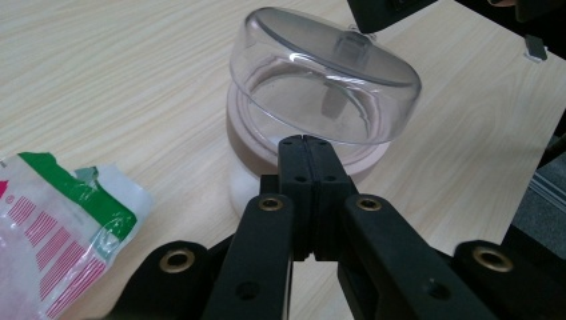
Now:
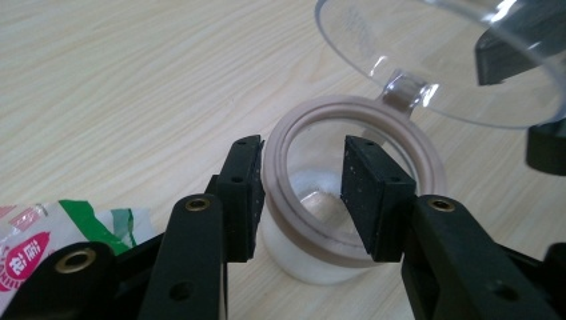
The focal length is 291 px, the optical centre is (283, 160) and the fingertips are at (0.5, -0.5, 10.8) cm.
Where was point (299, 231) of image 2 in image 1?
[264, 157]
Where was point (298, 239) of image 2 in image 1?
[261, 165]
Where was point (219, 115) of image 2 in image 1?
[187, 91]
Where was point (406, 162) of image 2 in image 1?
[361, 113]
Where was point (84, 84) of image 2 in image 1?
[47, 60]
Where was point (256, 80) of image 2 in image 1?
[224, 61]
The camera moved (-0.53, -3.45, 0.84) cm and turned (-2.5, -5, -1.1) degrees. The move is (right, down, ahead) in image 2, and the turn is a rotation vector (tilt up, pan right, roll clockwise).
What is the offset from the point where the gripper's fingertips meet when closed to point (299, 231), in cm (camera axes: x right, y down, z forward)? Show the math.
Match in image 1: (264, 157)
Lens distortion: small
Corrected for the turn = (264, 157) rotated by (2.5, 5, 1.1) degrees = (290, 144)
Disparity in y = 144 - 231 = -87 px
Pixels from centre = 144 - 160 = -16 px
Depth = (focal length × move down - pixels from centre × move ahead) / disparity = (291 × (-3.45) - (-16) × 0.84) / (-87) = (-1003.95 - (-13.44)) / (-87) = -990.51 / (-87) = 11.4 cm
Right of the camera = (x - centre x) × depth / focal length = (299 - 283) × 11.4 / 291 = 0.6 cm
Down from the camera = (y - centre y) × depth / focal length = (231 - 160) × 11.4 / 291 = 2.8 cm
From the fingertips = (right, down, depth) - fingertips = (0.6, 2.8, 11.4) - (0.5, -0.5, 10.8) = (0.1, 3.3, 0.6) cm
Is that point where the fingertips would close? no
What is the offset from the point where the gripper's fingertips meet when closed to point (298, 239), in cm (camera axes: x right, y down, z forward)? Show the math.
Match in image 1: (261, 165)
Lens distortion: small
Corrected for the turn = (261, 165) rotated by (2.5, 5, 1.1) degrees = (286, 152)
Disparity in y = 152 - 239 = -87 px
Pixels from centre = 152 - 160 = -8 px
Depth = (focal length × move down - pixels from centre × move ahead) / disparity = (291 × (-3.45) - (-8) × 0.84) / (-87) = (-1003.95 - (-6.72)) / (-87) = -997.23 / (-87) = 11.5 cm
Right of the camera = (x - centre x) × depth / focal length = (298 - 283) × 11.5 / 291 = 0.6 cm
Down from the camera = (y - centre y) × depth / focal length = (239 - 160) × 11.5 / 291 = 3.1 cm
From the fingertips = (right, down, depth) - fingertips = (0.6, 3.1, 11.5) - (0.5, -0.5, 10.8) = (0.1, 3.6, 0.7) cm
Is that point where the fingertips would close? no
